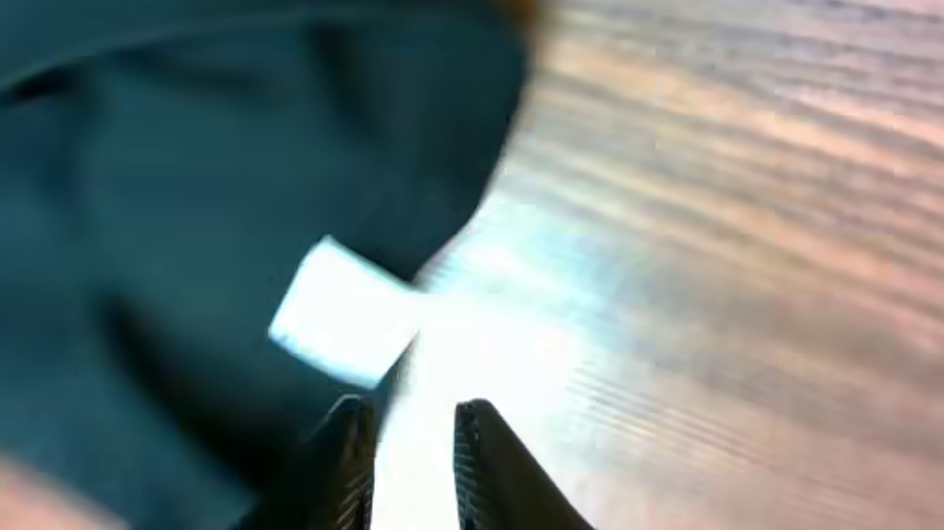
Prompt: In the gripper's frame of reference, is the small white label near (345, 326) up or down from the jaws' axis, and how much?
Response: 1.7 inches down

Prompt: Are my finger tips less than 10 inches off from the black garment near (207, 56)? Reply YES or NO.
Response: YES

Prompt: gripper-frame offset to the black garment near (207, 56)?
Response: 2.2 inches left, then 1.6 inches up, then 3.7 inches forward

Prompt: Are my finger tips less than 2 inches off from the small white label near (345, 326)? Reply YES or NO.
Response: NO

